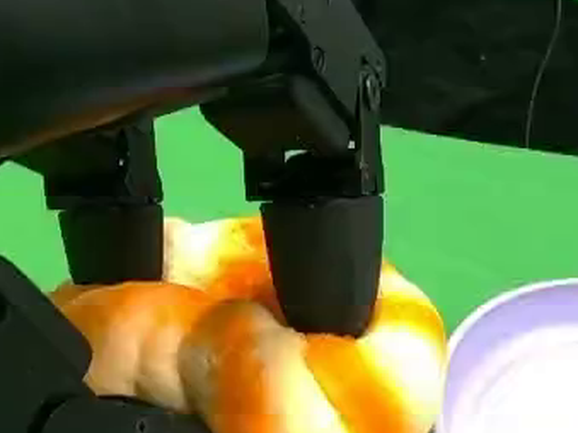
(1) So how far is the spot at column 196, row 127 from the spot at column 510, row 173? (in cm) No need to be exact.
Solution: 20cm
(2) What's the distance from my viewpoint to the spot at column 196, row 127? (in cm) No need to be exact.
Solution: 42cm
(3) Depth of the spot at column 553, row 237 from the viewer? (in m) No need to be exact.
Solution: 0.35m
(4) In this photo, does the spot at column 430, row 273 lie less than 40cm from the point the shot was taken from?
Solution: Yes
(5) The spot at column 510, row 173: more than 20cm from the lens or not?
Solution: Yes
